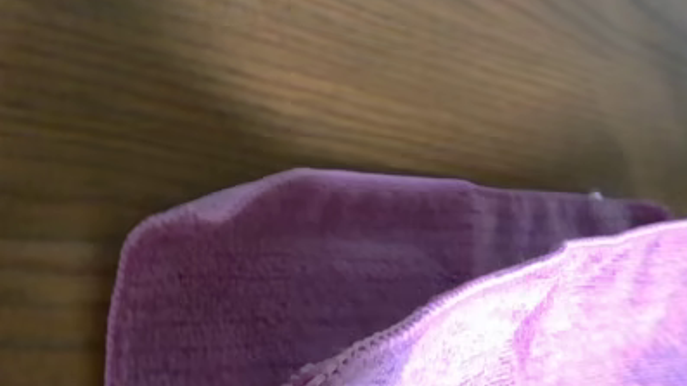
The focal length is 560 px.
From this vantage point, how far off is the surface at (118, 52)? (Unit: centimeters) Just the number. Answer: 17.8
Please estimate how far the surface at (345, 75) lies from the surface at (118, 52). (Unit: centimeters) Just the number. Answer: 9.1
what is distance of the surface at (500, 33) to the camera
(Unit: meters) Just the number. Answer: 0.297
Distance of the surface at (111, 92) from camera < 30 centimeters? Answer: yes
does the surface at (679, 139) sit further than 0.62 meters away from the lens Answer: no
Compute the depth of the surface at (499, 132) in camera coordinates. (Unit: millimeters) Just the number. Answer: 283
